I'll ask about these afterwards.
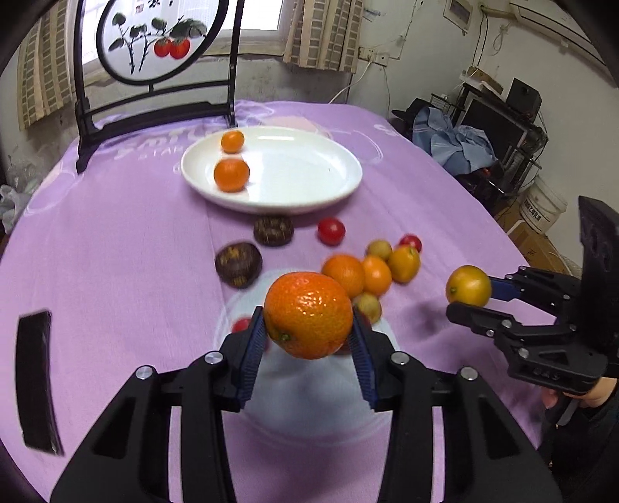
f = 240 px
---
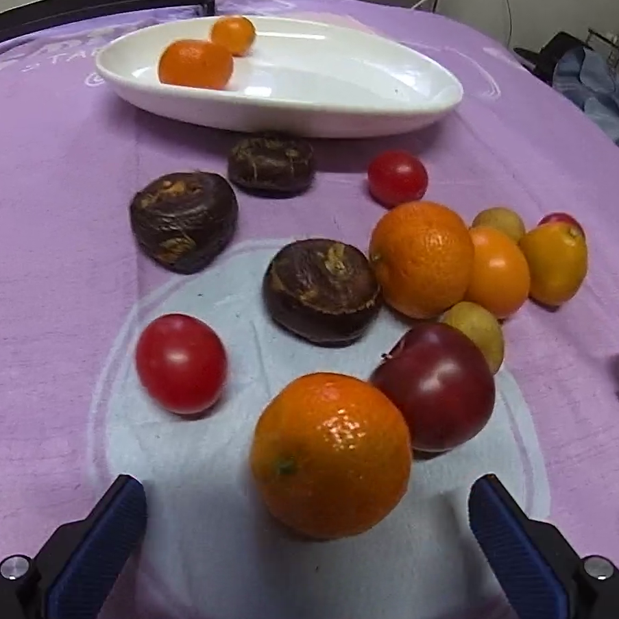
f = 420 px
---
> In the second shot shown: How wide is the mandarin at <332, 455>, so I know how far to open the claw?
41 mm
